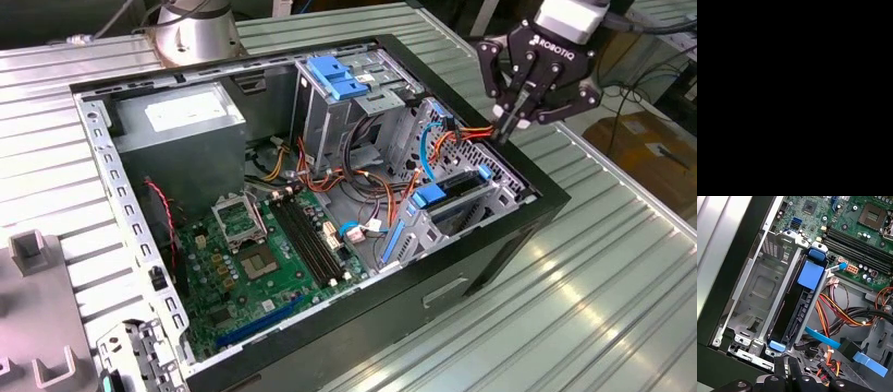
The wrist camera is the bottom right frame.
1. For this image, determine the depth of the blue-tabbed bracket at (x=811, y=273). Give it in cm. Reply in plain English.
The blue-tabbed bracket at (x=811, y=273) is at a depth of 20.8 cm.
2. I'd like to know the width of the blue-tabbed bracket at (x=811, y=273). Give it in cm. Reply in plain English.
To fit around the blue-tabbed bracket at (x=811, y=273), the fingers should spread 2.1 cm.
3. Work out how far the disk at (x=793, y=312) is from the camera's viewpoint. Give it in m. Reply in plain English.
Relative to the camera, the disk at (x=793, y=312) sits at a depth of 0.211 m.
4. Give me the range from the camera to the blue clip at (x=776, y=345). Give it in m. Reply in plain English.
The distance between the lens and the blue clip at (x=776, y=345) is 0.202 m.
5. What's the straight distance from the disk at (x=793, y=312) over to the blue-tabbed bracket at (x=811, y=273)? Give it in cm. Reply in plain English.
The distance separating the disk at (x=793, y=312) and the blue-tabbed bracket at (x=811, y=273) is roughly 4.6 cm.
